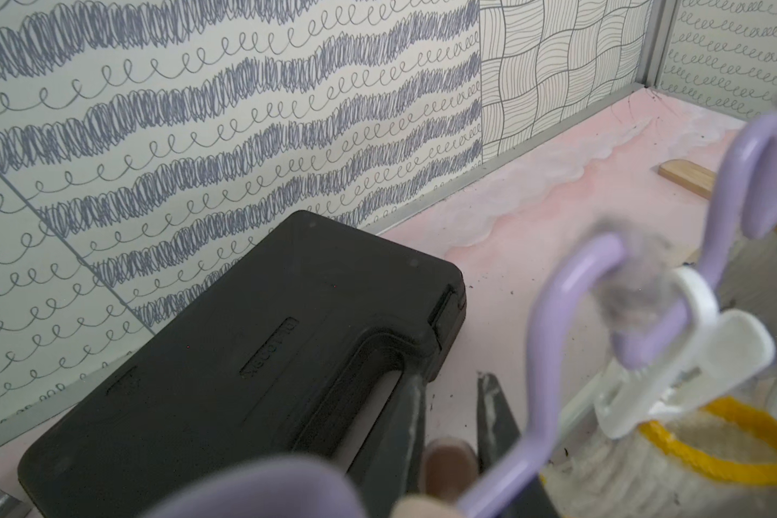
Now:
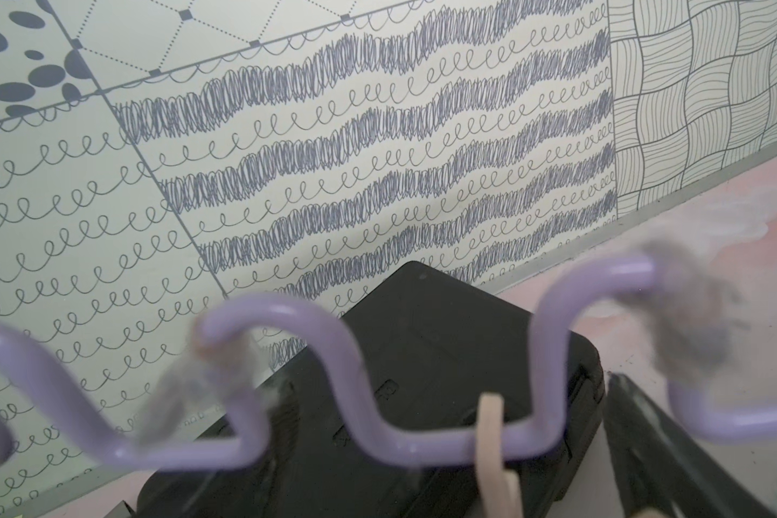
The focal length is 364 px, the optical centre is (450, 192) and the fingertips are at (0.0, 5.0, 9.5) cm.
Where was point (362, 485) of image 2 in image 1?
[270, 406]
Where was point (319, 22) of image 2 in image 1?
out of view
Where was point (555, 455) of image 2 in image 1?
[429, 349]
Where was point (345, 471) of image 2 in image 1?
[254, 398]
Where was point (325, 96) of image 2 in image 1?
[192, 42]
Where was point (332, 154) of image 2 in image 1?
[204, 105]
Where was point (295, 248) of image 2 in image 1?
[166, 205]
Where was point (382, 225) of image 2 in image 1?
[265, 176]
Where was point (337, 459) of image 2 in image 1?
[245, 389]
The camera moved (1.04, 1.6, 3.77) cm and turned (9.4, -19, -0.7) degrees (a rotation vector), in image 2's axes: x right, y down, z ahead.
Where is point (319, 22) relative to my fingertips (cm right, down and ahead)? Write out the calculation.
In image 1: out of view, so can't triangulate
Estimated depth: about 27.5 cm
Right of the camera: about -10.0 cm
Down from the camera: about -12.0 cm
Offset = (right, down, depth) - fingertips = (-10.0, -12.0, 27.5) - (0.0, 5.0, 9.5) = (-10.0, -17.0, 18.0) cm
Between the fingers? no
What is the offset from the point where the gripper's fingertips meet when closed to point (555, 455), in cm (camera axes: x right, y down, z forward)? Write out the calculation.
In image 1: (429, 349)
Lens distortion: small, but non-square pixels can throw off triangulation
Estimated depth: about 18.6 cm
Right of the camera: about 5.4 cm
Down from the camera: about 12.6 cm
Offset = (right, down, depth) - fingertips = (5.4, 12.6, 18.6) - (0.0, 5.0, 9.5) = (5.4, 7.6, 9.1) cm
Between the fingers? no
